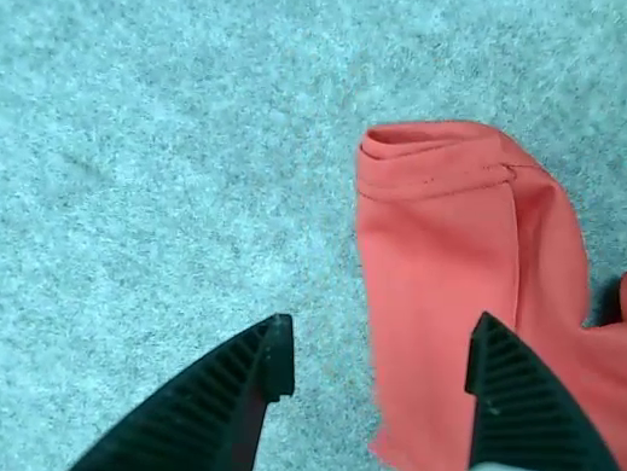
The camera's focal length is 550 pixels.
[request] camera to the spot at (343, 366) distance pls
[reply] The range from the camera to the spot at (343, 366) is 24.7 centimeters.
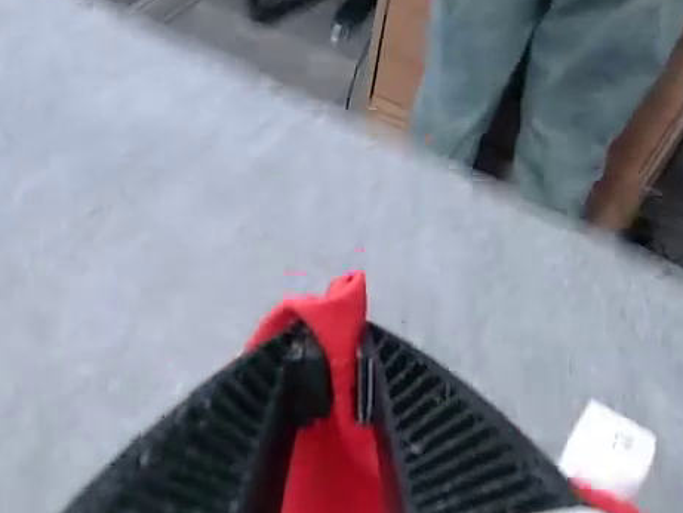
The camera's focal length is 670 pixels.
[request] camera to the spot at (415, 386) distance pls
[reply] The range from the camera to the spot at (415, 386) is 11.2 centimeters.
